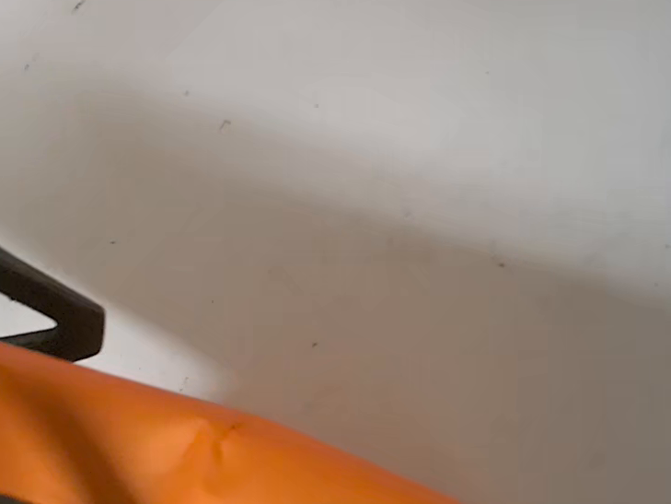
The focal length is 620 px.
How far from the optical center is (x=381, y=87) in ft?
0.91

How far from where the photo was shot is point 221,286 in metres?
0.26

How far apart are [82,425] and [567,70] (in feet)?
0.71

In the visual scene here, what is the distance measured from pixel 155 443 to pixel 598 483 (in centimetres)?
15.4

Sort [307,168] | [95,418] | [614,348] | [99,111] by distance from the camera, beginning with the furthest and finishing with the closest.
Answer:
[99,111] → [307,168] → [614,348] → [95,418]

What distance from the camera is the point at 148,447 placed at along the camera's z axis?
0.358 ft

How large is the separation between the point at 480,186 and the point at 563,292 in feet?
0.15

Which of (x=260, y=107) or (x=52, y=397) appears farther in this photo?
(x=260, y=107)

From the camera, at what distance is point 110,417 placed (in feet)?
0.37

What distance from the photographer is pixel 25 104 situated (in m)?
0.32

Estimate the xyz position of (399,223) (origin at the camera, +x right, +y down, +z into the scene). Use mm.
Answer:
(21, -9, 254)

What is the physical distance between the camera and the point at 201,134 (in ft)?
0.95

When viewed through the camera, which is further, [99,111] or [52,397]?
[99,111]

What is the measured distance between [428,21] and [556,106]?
6.1 cm

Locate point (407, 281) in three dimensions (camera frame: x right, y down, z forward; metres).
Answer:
(0.023, 0.011, 0.245)

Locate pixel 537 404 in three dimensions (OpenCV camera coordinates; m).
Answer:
(0.061, 0.048, 0.223)

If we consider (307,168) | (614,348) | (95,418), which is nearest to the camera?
(95,418)

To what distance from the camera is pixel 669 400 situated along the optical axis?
0.22 meters

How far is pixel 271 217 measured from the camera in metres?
0.27

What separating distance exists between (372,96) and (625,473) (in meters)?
0.15

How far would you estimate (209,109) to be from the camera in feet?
0.96
